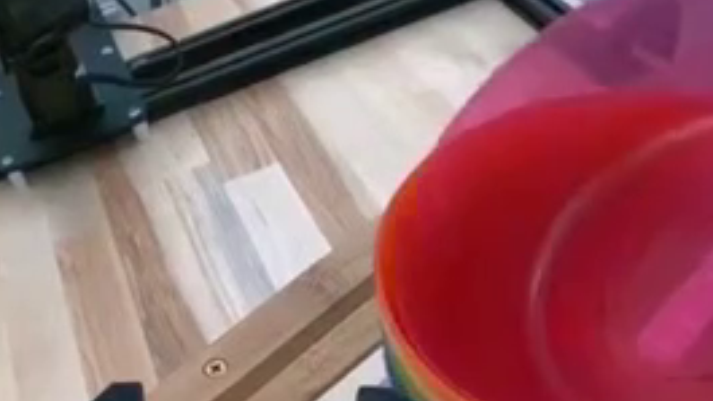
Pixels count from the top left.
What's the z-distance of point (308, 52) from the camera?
Maybe 74.9 cm.
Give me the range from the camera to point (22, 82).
About 66.4 cm.
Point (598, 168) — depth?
The depth is 24.6 cm.
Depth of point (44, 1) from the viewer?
About 60.6 cm from the camera.
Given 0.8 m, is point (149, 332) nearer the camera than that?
yes
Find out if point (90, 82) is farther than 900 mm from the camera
no
